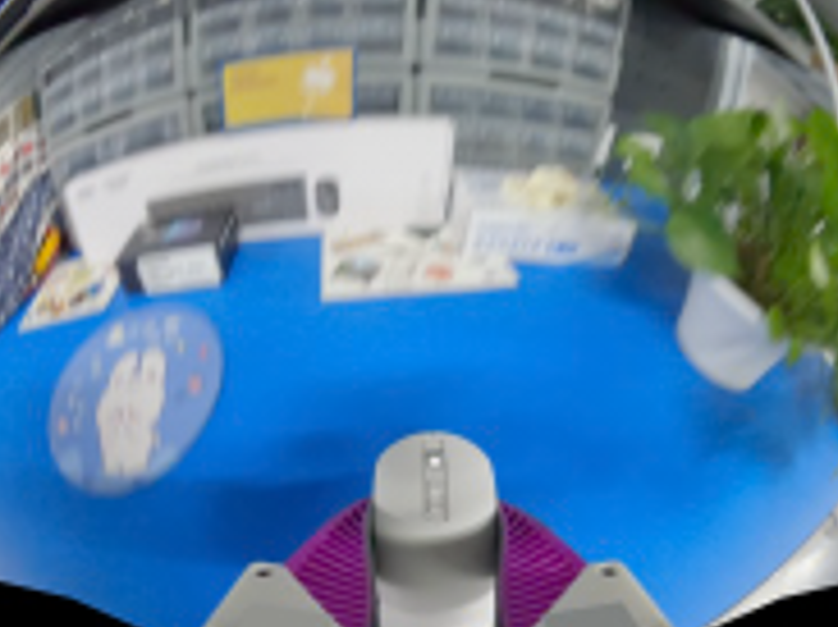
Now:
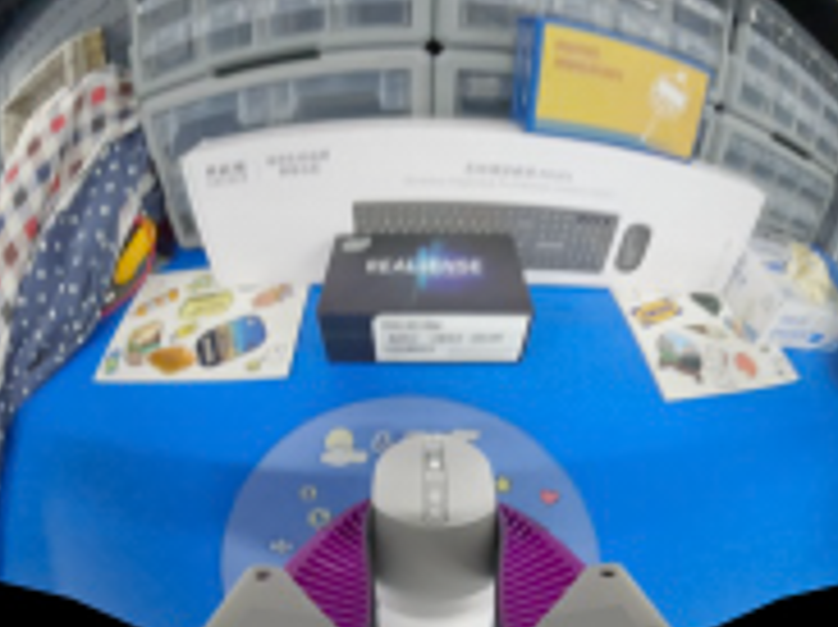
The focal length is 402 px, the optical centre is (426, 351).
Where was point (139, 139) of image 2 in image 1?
[49, 177]
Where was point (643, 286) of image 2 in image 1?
[350, 223]
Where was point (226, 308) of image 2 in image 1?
[89, 277]
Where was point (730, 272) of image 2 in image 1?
[443, 201]
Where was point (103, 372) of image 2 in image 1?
[23, 324]
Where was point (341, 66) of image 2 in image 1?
[144, 118]
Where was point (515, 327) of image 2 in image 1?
[208, 256]
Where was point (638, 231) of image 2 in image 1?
[327, 182]
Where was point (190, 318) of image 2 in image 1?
[71, 285]
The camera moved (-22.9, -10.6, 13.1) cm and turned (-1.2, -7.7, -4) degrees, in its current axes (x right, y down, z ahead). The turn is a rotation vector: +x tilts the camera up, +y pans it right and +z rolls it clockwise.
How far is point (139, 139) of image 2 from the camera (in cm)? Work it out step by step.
Match in image 1: (49, 177)
Lens distortion: too large to triangulate
Estimated depth: about 29.0 cm
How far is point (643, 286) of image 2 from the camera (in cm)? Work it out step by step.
Match in image 1: (350, 223)
Lens distortion: too large to triangulate
Estimated depth: about 35.0 cm
